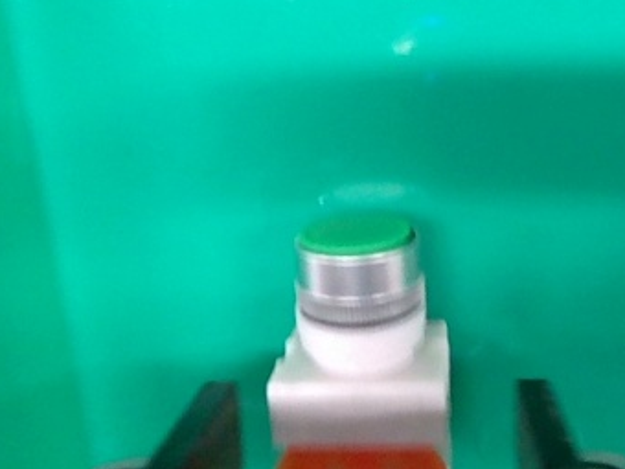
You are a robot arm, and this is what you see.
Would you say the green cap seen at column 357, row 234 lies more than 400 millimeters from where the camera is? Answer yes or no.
no
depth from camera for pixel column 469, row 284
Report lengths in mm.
166 millimeters
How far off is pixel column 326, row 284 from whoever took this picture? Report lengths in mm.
144 millimeters
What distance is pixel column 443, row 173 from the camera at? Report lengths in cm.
15.9 centimeters
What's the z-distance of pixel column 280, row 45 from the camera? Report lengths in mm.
156 millimeters
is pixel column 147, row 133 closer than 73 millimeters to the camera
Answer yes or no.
no
